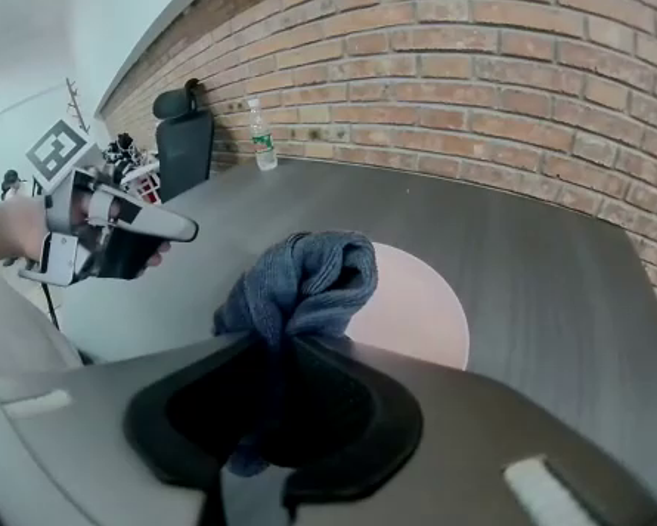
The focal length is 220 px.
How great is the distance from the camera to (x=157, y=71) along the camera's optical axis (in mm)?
737

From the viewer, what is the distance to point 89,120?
5.453ft

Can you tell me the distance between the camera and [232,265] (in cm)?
36.3

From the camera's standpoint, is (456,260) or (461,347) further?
(456,260)

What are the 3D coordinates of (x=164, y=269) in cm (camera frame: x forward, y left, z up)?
(35.5, 30.7, -2.4)

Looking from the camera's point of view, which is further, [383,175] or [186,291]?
[383,175]

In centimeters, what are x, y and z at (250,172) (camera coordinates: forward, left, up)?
(66.7, 25.6, 30.2)

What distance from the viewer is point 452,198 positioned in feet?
1.53

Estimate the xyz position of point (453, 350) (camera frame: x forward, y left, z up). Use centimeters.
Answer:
(21.9, -12.7, -9.0)

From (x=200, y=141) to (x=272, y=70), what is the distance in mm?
427

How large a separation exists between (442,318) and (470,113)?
1.485ft

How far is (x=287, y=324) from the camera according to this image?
0.350 ft

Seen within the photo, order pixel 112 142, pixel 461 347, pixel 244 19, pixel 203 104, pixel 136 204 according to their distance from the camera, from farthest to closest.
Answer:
pixel 112 142, pixel 203 104, pixel 244 19, pixel 461 347, pixel 136 204

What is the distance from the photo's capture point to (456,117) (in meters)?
0.42

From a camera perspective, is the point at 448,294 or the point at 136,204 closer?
the point at 136,204

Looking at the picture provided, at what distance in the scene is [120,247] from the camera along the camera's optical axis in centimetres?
16.9

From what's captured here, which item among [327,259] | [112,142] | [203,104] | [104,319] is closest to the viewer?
[327,259]

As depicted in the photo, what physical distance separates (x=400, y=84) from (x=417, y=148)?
162mm

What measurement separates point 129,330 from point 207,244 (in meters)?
0.22

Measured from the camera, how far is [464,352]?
216mm

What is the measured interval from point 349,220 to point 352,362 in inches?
14.78

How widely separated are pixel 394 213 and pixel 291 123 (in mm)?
480

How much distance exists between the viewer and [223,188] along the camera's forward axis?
59.3cm
